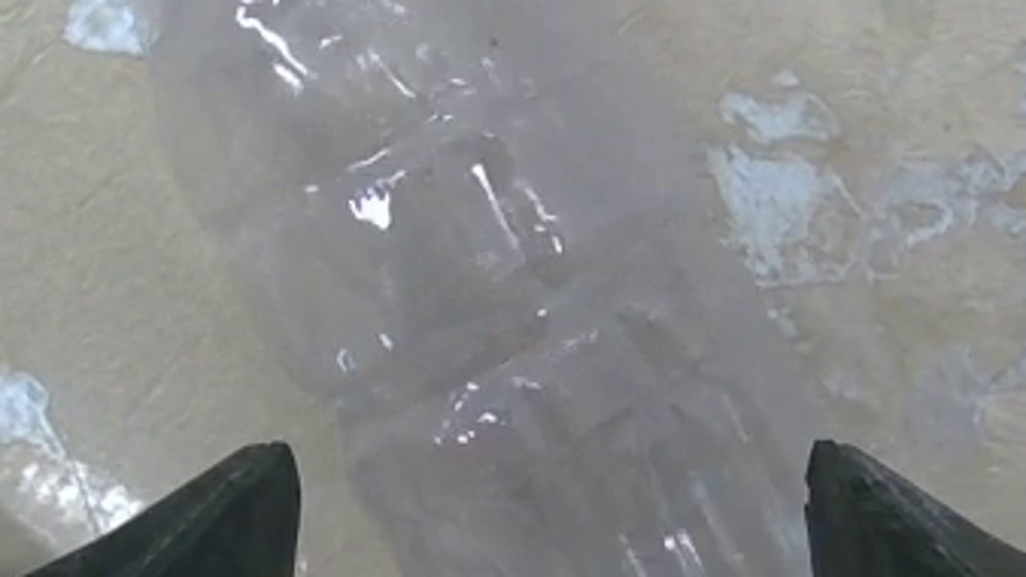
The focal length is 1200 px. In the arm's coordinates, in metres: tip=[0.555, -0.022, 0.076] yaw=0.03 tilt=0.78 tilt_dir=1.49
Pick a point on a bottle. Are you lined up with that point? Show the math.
Bottle: at (532, 408)
Going straight down, the gripper lands at: (528, 423)
Offset right in the image ≈ 0.000 m
Offset up in the image ≈ 0.002 m
Image right, in the arm's axes = (cos(yaw), sin(yaw)) = (cos(0.03), sin(0.03)) = (1.000, 0.030)
Image up, in the arm's axes = (-sin(yaw), cos(yaw)) = (-0.030, 1.000)
Move = offset right × image right + offset up × image up = 0.000 × (1.000, 0.030) + 0.002 × (-0.030, 1.000) = (0.000, 0.002) m
Target = tip + move = (0.555, -0.022) + (0.000, 0.002) = (0.555, -0.020) m
Distance to move = √(0.000² + 0.002²) = 0.002 m
Lined up (within 0.02 m)? 0.002 < 0.02, so yes
